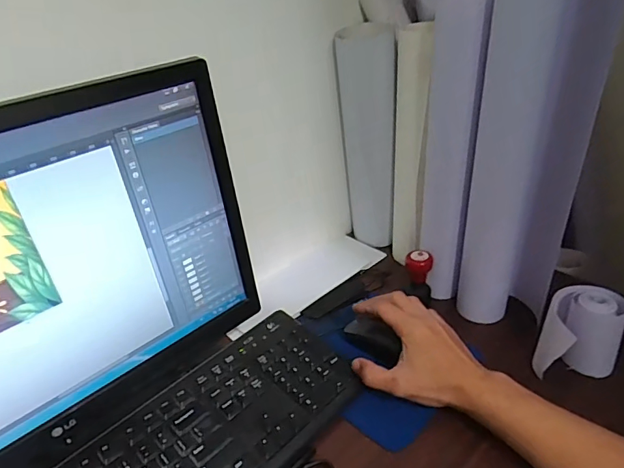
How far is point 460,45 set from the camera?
0.48 metres

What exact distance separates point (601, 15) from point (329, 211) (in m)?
0.44

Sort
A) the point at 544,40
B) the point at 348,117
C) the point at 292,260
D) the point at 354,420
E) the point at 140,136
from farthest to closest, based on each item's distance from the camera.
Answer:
the point at 292,260
the point at 348,117
the point at 354,420
the point at 544,40
the point at 140,136

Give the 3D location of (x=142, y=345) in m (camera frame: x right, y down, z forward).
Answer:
(-0.161, 0.106, 0.433)

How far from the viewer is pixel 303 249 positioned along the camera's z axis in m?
0.74

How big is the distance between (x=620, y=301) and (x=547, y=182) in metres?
0.14

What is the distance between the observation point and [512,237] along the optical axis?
1.806 ft

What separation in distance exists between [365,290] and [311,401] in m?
0.21

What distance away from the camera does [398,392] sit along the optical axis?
1.536 ft

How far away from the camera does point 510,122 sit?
18.57 inches

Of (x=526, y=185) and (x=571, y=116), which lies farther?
(x=526, y=185)

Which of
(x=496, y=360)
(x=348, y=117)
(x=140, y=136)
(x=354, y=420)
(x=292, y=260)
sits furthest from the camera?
(x=292, y=260)

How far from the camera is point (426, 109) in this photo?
0.56m

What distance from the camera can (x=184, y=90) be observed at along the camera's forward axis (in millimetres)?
388

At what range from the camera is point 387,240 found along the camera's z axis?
74.7 cm

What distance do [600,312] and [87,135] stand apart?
512 millimetres

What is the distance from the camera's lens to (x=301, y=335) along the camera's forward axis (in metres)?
0.55

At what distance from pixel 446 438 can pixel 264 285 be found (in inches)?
14.09

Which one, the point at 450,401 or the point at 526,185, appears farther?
the point at 526,185

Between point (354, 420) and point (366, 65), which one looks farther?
point (366, 65)

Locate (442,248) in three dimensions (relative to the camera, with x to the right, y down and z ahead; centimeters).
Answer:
(17.2, 2.0, 60.9)

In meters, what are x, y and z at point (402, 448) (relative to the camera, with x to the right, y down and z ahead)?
(0.089, 0.211, 0.450)

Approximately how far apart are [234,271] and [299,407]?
0.515 feet
